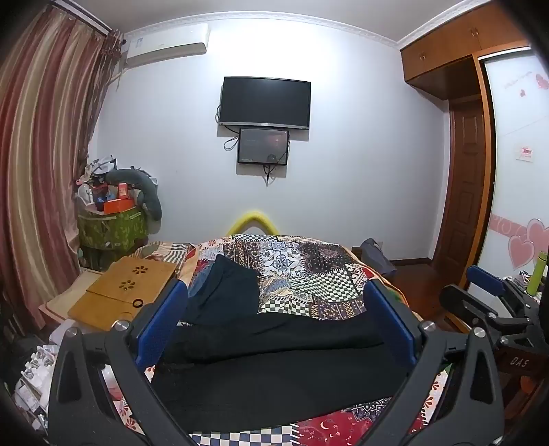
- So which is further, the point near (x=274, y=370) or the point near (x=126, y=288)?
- The point near (x=126, y=288)
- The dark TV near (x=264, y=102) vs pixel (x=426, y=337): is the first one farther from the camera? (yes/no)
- Yes
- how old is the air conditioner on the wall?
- Can't tell from a photo.
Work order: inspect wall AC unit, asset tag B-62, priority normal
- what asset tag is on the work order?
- B-62
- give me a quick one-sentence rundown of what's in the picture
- A gripper's black and blue fingers frame a room with patterned and dark fabric spread out in front, two wall-mounted screens, an air conditioner, a striped curtain and wooden cabinetry.
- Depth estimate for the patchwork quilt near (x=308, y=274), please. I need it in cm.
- 89cm
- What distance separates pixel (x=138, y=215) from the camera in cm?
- 149cm
